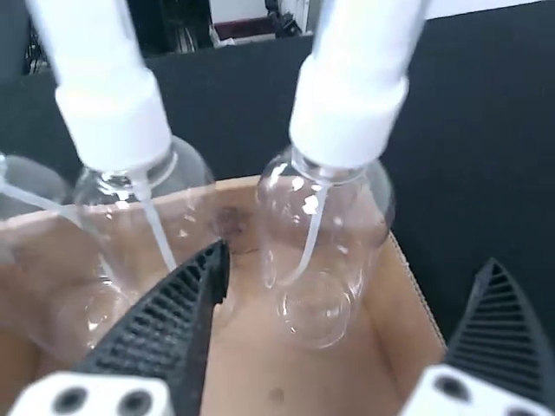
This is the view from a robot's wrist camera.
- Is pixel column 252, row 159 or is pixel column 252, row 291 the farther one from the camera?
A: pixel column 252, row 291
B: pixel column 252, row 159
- B
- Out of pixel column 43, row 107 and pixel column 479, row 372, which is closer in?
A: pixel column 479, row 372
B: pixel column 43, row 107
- A
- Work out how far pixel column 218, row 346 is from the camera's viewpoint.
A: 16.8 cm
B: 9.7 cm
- A
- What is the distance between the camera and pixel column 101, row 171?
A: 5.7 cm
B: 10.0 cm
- B
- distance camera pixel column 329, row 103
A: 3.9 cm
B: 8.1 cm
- B
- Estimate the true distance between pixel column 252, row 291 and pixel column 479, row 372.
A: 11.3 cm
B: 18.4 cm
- A
